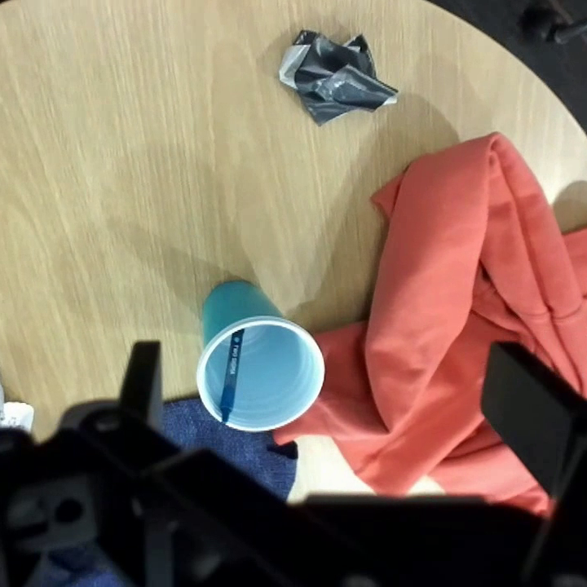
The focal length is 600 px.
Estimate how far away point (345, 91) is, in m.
0.455
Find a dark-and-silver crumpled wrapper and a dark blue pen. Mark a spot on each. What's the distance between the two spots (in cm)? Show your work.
Dark-and-silver crumpled wrapper: at (334, 77), depth ≈ 45.0 cm
Dark blue pen: at (232, 376), depth ≈ 47.1 cm
Offset across the image ≈ 24.0 cm
Depth offset = 47.1 − 45.0 = 2.1 cm
Straight-line distance = √(offset across the image² + depth offset²) = √(24.0² + 2.1²) = 24.1 cm
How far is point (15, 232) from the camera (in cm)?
50.5
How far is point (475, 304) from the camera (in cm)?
53.1
